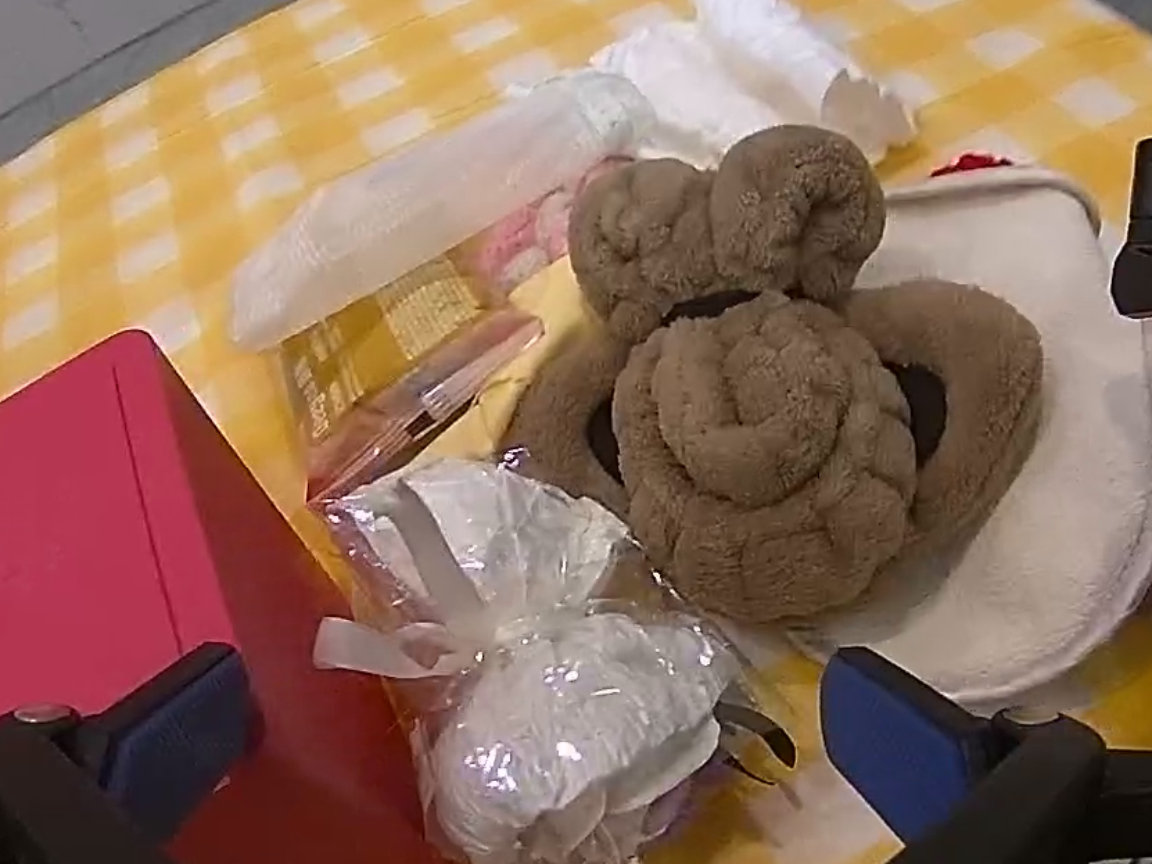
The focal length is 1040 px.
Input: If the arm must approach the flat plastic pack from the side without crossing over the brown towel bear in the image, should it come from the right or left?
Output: left
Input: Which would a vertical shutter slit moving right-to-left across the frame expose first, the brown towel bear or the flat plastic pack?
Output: the brown towel bear
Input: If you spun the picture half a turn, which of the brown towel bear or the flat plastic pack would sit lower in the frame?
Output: the flat plastic pack
